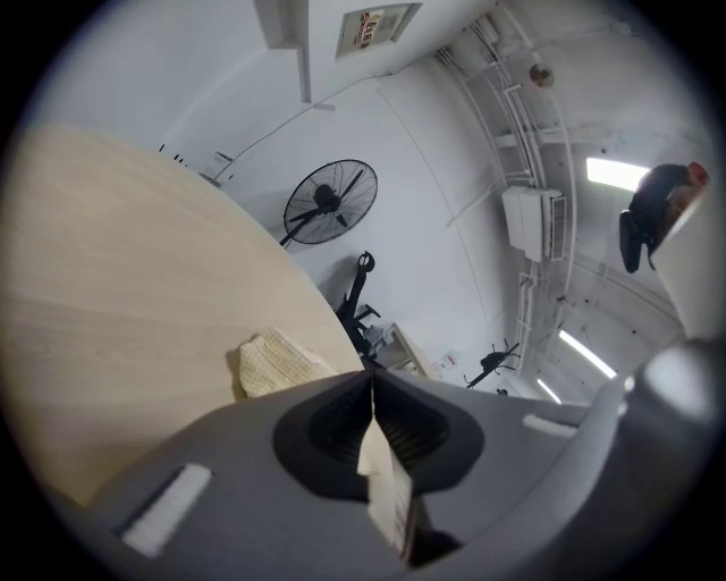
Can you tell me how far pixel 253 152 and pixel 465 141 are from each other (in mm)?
2180

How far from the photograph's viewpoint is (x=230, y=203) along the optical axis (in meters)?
0.461

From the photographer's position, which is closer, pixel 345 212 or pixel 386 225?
pixel 345 212

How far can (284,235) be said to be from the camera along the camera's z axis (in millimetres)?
1473

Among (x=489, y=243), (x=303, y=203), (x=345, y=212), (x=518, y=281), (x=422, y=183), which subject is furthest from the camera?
(x=518, y=281)

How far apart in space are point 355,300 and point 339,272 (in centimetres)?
43.8

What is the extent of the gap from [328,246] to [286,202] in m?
0.570

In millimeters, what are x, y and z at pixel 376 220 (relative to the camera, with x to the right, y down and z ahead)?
(94, -677, 1650)

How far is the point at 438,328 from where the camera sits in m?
2.654

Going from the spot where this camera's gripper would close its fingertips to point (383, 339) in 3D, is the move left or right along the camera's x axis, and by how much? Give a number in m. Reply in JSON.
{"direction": "right", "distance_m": 0.140}

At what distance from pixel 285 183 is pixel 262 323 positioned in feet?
4.848

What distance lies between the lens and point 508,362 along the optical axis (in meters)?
3.905

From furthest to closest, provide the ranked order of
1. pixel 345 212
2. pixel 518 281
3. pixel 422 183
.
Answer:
pixel 518 281
pixel 422 183
pixel 345 212

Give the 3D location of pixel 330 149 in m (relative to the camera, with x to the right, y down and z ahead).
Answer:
(-0.314, -1.215, 1.237)

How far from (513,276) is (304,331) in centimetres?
375.5

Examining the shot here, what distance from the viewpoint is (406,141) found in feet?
4.422

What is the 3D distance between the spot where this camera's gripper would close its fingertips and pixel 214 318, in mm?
250

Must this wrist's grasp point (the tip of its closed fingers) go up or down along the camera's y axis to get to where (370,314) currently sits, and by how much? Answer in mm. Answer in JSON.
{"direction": "down", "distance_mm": 289}

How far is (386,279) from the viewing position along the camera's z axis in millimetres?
1987

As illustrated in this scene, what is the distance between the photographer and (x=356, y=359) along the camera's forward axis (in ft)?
1.768

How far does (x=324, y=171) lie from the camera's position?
33.92 inches

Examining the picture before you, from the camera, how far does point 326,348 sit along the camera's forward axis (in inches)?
16.90

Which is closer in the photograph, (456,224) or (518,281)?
(456,224)

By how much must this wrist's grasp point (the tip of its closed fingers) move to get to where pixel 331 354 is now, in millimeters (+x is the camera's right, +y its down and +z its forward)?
(-101, 125, 324)

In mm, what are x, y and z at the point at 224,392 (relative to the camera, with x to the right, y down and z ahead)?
(-168, 123, 148)

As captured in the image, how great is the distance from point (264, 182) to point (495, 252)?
308.5 centimetres

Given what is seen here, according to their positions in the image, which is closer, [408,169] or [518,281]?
[408,169]
